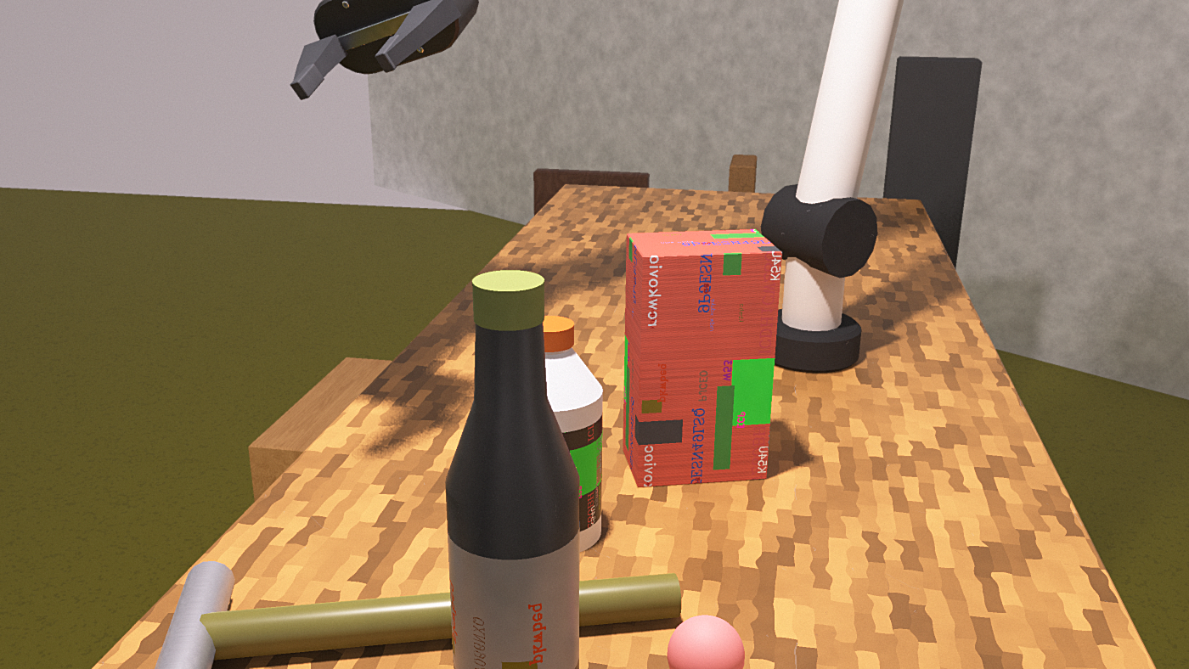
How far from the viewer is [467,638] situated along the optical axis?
0.478m

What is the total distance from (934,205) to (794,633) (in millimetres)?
1349

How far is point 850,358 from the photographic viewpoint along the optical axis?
96.9 centimetres

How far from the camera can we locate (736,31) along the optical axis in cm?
396.4

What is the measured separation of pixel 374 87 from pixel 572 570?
551.6cm

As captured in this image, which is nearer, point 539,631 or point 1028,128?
point 539,631

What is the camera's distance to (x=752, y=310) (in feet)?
2.373

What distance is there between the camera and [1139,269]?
315.9cm

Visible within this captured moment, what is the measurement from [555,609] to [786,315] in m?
0.563

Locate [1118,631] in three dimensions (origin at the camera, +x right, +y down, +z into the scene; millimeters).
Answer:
(297, 168, 601)

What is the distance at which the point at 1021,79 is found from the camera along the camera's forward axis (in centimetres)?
326.9

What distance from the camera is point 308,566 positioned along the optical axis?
658mm

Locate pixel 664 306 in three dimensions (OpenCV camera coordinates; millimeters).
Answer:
(47, -19, 713)

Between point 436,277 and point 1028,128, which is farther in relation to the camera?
point 436,277

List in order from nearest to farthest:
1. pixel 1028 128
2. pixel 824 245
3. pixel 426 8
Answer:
pixel 426 8
pixel 824 245
pixel 1028 128

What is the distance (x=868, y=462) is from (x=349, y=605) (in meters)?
0.408

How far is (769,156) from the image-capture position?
3.996 m
